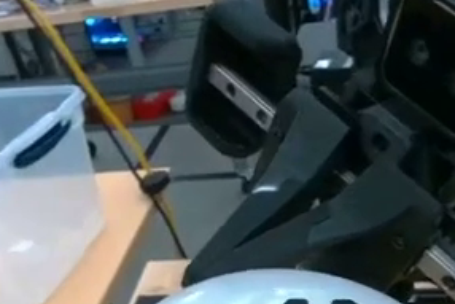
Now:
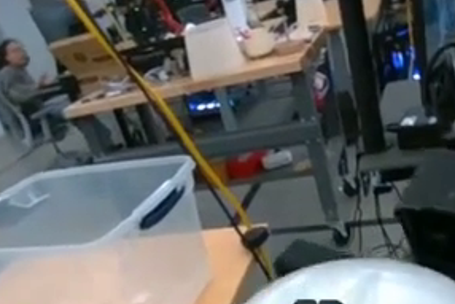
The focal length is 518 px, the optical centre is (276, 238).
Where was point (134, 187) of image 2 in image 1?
[12, 118]
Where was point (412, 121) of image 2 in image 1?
[327, 64]
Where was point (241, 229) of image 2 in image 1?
[139, 174]
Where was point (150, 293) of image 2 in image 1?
[30, 242]
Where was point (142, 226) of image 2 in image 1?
[17, 164]
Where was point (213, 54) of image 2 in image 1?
out of view
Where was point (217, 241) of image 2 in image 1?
[112, 185]
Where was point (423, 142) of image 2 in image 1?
[338, 88]
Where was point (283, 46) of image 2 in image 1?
out of view
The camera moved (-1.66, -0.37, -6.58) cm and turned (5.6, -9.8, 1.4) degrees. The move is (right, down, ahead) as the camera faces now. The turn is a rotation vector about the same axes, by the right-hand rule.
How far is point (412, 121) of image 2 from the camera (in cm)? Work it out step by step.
Same point in image 1: (327, 64)
Lens distortion: small
Without the rotation = (327, 64) rotated by (-5.6, 9.8, -1.4) degrees = (412, 112)
Disparity in y = 112 - 121 = -9 px, too small to triangulate
Depth by eye ~ 115.0 cm
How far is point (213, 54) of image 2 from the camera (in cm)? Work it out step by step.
Same point in image 1: out of view, so can't triangulate
Depth by eye ~ 247.3 cm
